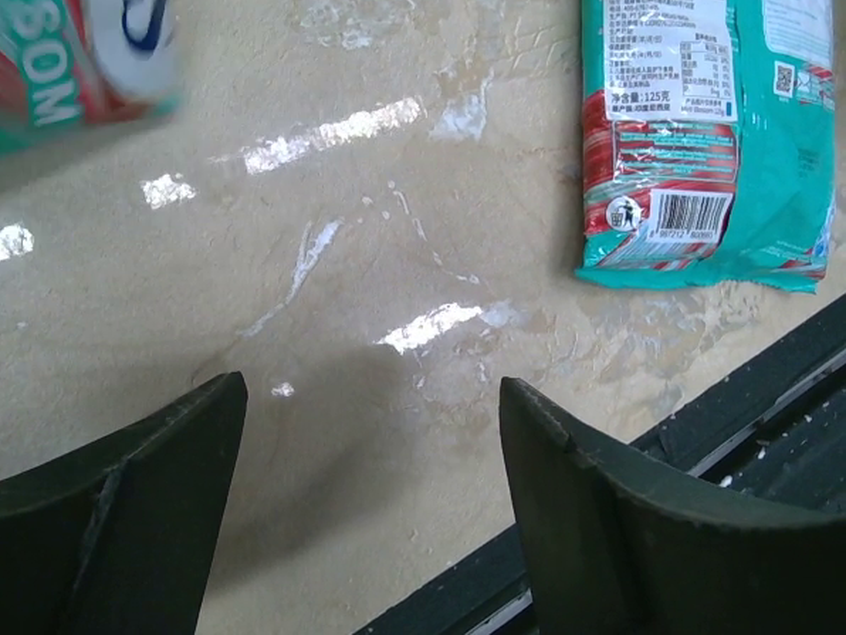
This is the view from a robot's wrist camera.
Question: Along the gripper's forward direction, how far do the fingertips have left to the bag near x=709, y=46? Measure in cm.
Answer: About 11.3 centimeters

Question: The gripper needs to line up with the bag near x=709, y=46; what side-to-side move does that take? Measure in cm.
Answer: Right by 11.7 centimeters

